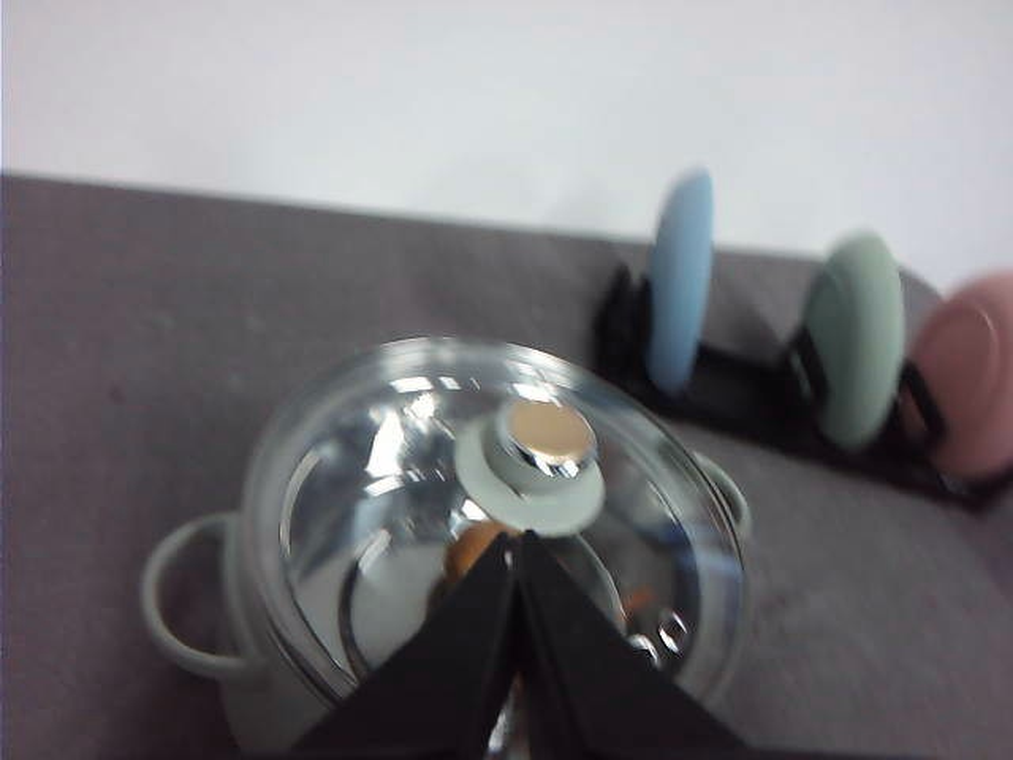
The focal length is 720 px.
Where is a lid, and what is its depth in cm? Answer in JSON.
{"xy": [431, 439], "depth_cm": 42.2}
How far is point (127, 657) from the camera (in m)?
0.380
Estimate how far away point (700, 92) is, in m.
0.819
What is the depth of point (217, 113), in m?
0.675
